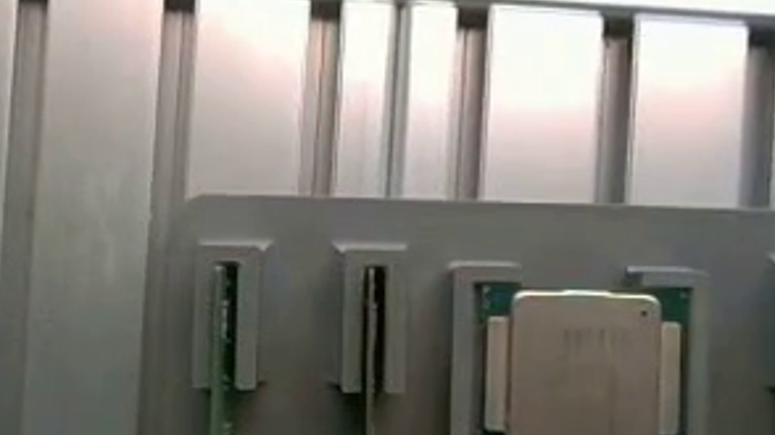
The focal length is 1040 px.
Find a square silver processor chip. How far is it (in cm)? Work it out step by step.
Pixel: (586, 346)
Endpoints: (507, 377), (657, 377)
Size in pixels = 657 - 507 = 150 px
True size ≈ 3.8 cm
Depth = focal length × true size / size in pixels = 1040 × 3.8 / 150 = 26.3 cm
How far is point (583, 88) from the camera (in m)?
0.282
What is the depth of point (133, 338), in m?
0.280
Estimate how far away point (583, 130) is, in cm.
28.2
